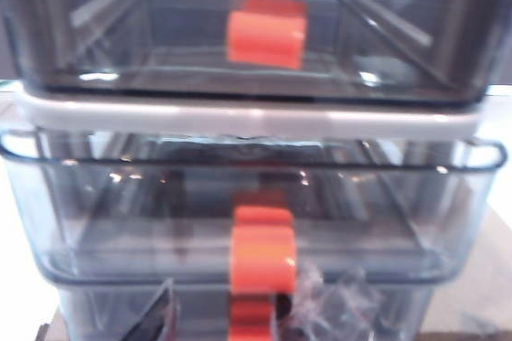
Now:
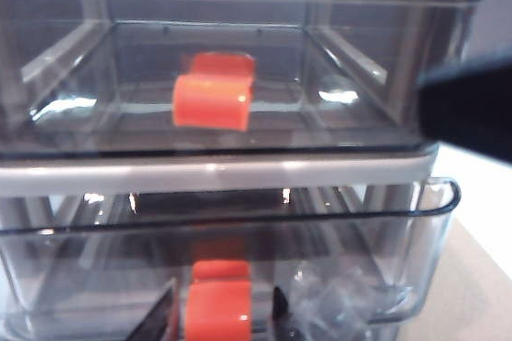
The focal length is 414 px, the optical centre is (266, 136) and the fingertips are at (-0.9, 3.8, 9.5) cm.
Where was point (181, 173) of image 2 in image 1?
[226, 115]
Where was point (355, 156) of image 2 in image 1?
[399, 110]
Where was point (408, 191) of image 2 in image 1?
[450, 151]
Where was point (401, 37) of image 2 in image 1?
out of view
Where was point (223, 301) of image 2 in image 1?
[267, 245]
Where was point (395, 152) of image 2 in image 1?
[440, 108]
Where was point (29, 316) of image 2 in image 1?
[73, 253]
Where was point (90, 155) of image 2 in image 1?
[138, 93]
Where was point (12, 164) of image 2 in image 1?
[62, 97]
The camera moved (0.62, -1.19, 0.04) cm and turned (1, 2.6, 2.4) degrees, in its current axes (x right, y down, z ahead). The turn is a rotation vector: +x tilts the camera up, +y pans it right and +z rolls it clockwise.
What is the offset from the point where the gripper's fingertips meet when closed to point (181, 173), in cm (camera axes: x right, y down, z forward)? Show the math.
Same point in image 1: (226, 115)
Lens distortion: small
Without the rotation = (226, 115) rotated by (-1, -2.6, -2.4) degrees = (206, 124)
Disparity in y = 124 − 173 = -49 px
Pixels from centre = 124 − 136 = -12 px
Depth = (focal length × move down − pixels from centre × move ahead) / disparity = (414 × (-1.19) − (-12) × 0.04) / (-49) = (-492.66 − (-0.48)) / (-49) = -492.18 / (-49) = 10.0 cm
Right of the camera = (x − centre x) × depth / focal length = (181 − 266) × 10.0 / 414 = -2.1 cm
Down from the camera = (y − centre y) × depth / focal length = (173 − 136) × 10.0 / 414 = 0.9 cm
Offset = (right, down, depth) − fingertips = (-2.1, 0.9, 10.0) − (-0.9, 3.8, 9.5) = (-1.2, -2.9, 0.5) cm
Between the fingers? no
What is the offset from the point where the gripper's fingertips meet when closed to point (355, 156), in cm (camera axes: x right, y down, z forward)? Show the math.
Same point in image 1: (399, 110)
Lens distortion: small
Without the rotation = (399, 110) rotated by (-1, -2.6, -2.4) degrees = (377, 112)
Disparity in y = 112 − 156 = -44 px
Pixels from centre = 112 − 136 = -24 px
Depth = (focal length × move down − pixels from centre × move ahead) / disparity = (414 × (-1.19) − (-24) × 0.04) / (-44) = (-492.66 − (-0.96)) / (-44) = -491.7 / (-44) = 11.2 cm
Right of the camera = (x − centre x) × depth / focal length = (355 − 266) × 11.2 / 414 = 2.4 cm
Down from the camera = (y − centre y) × depth / focal length = (156 − 136) × 11.2 / 414 = 0.5 cm
Offset = (right, down, depth) − fingertips = (2.4, 0.5, 11.2) − (-0.9, 3.8, 9.5) = (3.3, -3.3, 1.7) cm
Between the fingers? no
